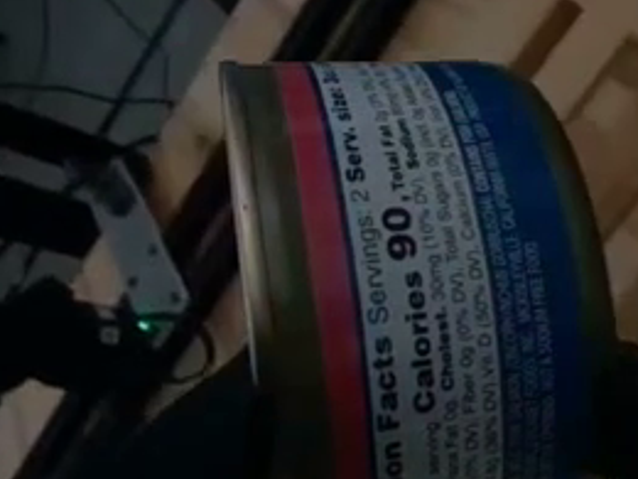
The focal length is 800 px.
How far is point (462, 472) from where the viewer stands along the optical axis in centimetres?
9.2

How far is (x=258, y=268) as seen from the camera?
9.1 centimetres

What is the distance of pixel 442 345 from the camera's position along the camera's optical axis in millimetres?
89

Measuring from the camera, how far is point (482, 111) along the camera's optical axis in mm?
101

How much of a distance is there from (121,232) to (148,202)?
0.162 ft

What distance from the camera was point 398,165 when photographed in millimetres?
94

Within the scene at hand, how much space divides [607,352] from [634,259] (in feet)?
0.27

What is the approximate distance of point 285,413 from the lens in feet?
0.29

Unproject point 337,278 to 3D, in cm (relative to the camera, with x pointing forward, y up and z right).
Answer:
(8.9, -0.4, 0.2)

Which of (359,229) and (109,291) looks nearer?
(359,229)

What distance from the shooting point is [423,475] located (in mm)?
91

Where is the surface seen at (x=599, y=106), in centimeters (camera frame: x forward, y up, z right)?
(18.2, 3.1, 6.6)

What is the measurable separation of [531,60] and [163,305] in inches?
15.93

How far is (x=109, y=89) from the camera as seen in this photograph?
107.44 inches

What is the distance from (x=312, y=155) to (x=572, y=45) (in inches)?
4.77

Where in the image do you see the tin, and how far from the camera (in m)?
(411, 327), 0.089 m

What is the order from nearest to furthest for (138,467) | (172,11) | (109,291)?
(138,467)
(109,291)
(172,11)

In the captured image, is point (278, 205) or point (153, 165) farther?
point (153, 165)
